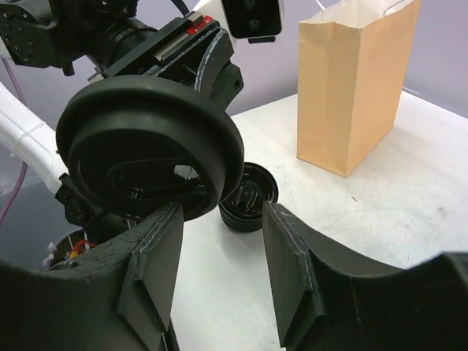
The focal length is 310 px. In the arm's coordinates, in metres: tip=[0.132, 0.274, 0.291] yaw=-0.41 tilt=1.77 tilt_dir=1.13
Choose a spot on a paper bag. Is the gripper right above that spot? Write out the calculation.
Paper bag: at (356, 43)
Going straight down, the gripper lands at: (218, 200)
Offset right in the picture ≈ 0.180 m
Offset up in the picture ≈ 0.338 m
Picture right, in the arm's axes = (cos(yaw), sin(yaw)) = (cos(-0.41), sin(-0.41)) = (0.917, -0.399)
Picture up, in the arm's axes = (-sin(yaw), cos(yaw)) = (0.399, 0.917)
Move = offset right × picture right + offset up × picture up = 0.180 × (0.917, -0.399) + 0.338 × (0.399, 0.917) = (0.300, 0.238) m
Target = tip + move = (0.132, 0.274) + (0.300, 0.238) = (0.432, 0.512) m
Length of the move = √(0.300² + 0.238²) = 0.383 m
Lined up (within 0.02 m)? 0.383 ≥ 0.02, so no
